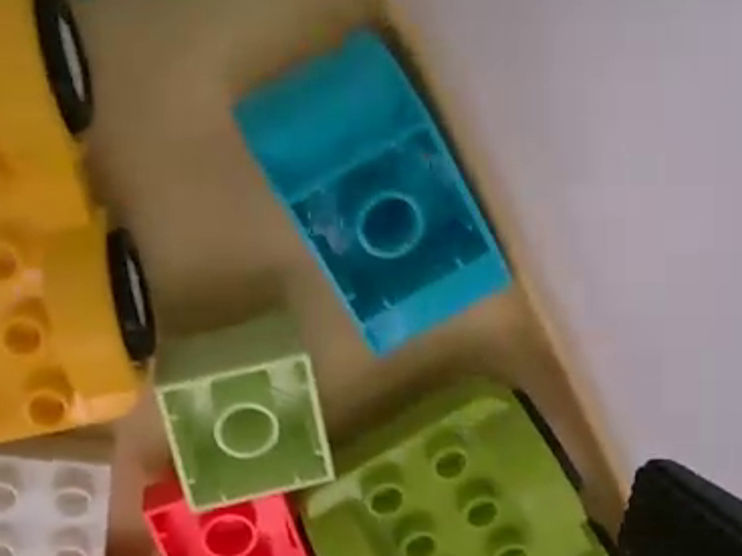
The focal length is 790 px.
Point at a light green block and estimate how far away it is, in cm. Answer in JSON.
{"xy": [246, 426], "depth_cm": 16.9}
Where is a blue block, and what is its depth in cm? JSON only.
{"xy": [378, 194], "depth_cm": 15.3}
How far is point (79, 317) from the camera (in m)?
0.145
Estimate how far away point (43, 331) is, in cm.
15.2
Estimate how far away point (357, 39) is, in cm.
15.4
